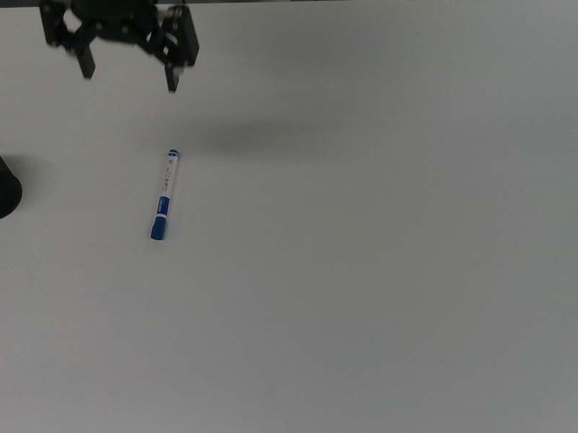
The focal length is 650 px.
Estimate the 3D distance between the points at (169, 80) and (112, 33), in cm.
7.5
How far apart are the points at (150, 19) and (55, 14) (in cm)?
9.4
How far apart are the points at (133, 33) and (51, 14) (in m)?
0.082
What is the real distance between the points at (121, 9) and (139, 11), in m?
0.031
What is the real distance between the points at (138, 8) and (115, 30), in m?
0.051
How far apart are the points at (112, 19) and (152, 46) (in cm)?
5.8
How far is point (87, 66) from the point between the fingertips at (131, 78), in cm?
4.7
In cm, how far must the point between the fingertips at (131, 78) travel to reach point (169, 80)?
5.1
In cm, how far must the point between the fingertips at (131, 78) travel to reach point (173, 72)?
5.8
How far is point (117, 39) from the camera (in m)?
0.641
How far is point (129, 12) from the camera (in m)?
0.586
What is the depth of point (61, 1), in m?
0.616
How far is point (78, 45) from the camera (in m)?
0.654
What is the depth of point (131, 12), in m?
0.587
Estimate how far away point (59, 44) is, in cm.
65.8
